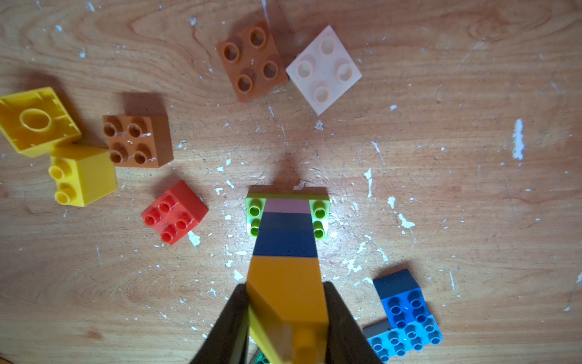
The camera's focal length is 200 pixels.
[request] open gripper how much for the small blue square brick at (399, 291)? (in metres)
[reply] 0.031 metres
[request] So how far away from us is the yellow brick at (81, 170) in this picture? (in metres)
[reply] 0.135 metres
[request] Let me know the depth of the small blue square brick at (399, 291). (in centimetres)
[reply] 16.5 centimetres
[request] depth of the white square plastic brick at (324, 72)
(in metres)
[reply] 0.116 metres
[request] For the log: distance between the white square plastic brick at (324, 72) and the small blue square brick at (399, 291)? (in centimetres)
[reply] 16.5 centimetres
